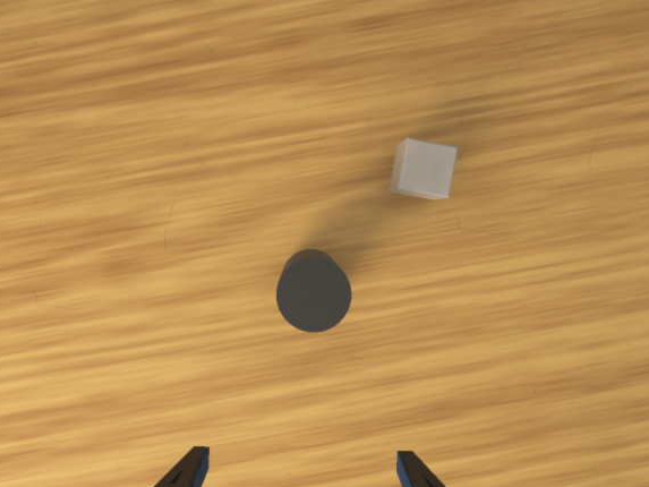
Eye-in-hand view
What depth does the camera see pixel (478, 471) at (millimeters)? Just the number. 317
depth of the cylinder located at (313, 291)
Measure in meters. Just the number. 0.238
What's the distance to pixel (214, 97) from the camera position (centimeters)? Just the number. 29.5
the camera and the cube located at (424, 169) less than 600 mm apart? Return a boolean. True
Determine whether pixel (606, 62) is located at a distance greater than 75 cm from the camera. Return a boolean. False
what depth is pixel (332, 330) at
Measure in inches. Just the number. 12.1
